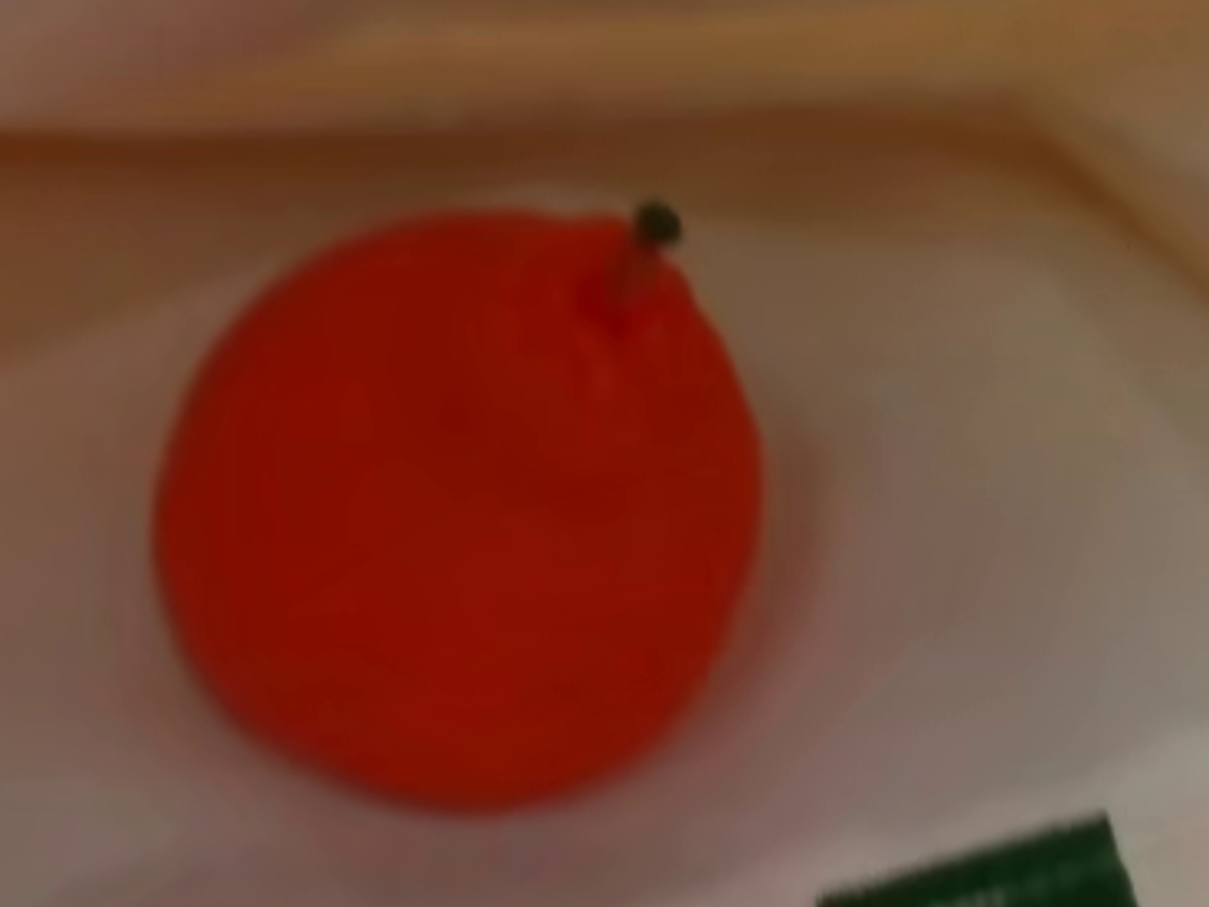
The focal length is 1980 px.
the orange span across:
8.5 cm.
